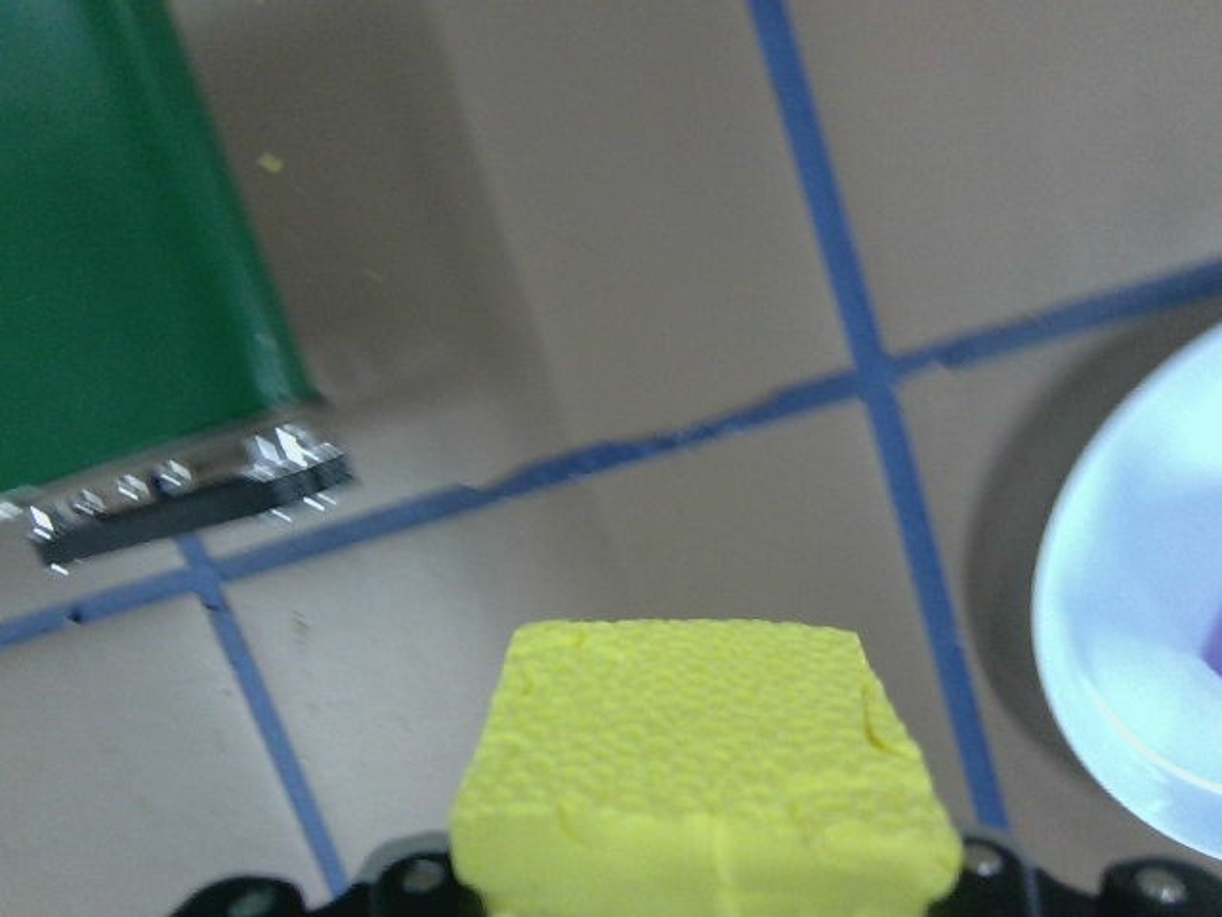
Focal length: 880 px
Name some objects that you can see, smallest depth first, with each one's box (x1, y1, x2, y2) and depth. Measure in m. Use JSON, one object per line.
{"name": "green tray", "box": [0, 0, 313, 493], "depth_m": 0.219}
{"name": "white bowl", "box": [1033, 327, 1222, 858], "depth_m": 0.265}

